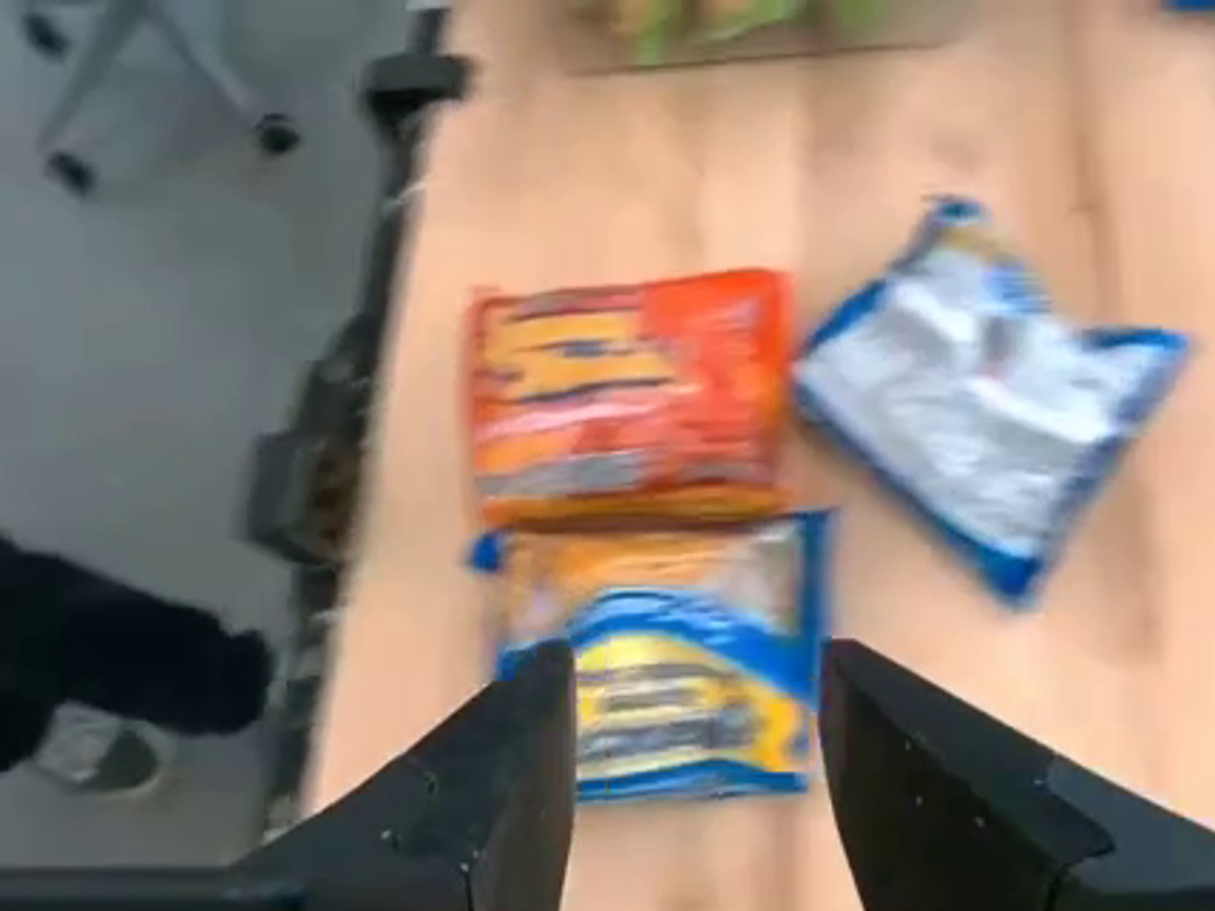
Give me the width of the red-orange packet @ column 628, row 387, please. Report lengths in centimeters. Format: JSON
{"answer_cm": 13}
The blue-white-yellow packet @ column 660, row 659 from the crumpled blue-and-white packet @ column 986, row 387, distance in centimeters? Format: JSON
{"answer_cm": 17}
